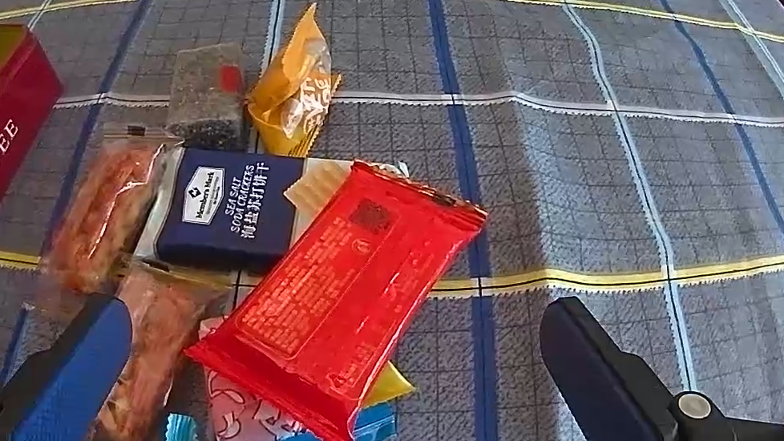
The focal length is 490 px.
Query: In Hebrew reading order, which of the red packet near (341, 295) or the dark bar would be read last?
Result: the dark bar
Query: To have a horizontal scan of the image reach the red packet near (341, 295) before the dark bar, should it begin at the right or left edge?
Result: right
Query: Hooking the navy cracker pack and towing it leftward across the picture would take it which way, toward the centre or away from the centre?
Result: away from the centre
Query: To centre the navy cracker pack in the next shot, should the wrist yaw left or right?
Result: left
